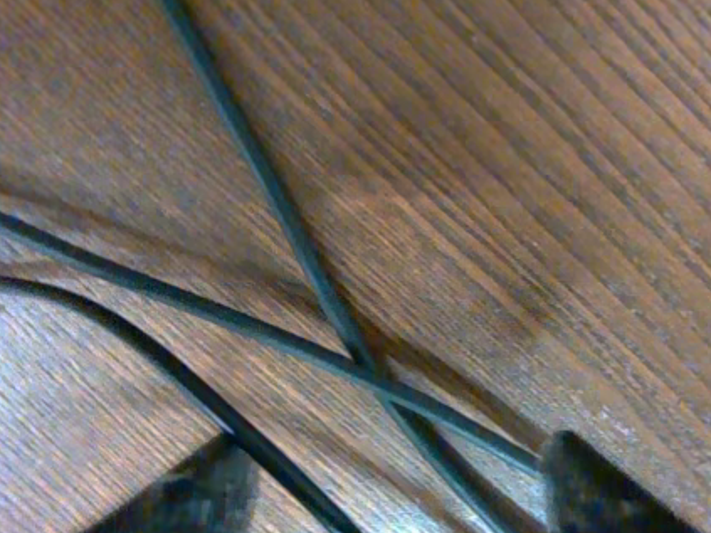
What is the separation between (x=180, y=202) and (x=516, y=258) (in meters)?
0.07

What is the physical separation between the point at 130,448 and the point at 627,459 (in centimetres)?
11.0

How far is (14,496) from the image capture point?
131 mm

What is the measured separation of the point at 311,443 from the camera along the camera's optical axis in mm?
122

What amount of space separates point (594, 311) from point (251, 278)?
72mm

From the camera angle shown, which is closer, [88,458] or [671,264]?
[671,264]

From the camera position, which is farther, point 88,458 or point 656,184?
point 88,458

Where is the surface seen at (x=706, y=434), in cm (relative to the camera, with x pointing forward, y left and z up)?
(11.2, -7.7, -3.7)

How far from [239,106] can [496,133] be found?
52 mm

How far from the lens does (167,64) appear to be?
0.11 m

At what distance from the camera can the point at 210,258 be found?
0.12 metres

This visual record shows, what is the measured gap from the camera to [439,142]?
0.357 feet

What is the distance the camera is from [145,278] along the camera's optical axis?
11.8 cm

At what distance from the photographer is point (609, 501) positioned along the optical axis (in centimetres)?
6.8

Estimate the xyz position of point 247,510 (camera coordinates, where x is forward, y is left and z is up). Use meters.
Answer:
(0.093, 0.018, -0.041)

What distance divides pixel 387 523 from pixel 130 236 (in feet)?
0.28

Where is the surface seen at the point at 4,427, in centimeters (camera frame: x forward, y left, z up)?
(12.8, 7.7, -3.6)

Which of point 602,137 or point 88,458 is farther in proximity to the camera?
point 88,458

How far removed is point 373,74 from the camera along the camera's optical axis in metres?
0.11

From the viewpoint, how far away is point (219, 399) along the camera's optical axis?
0.12 m

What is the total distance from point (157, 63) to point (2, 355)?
0.234 feet
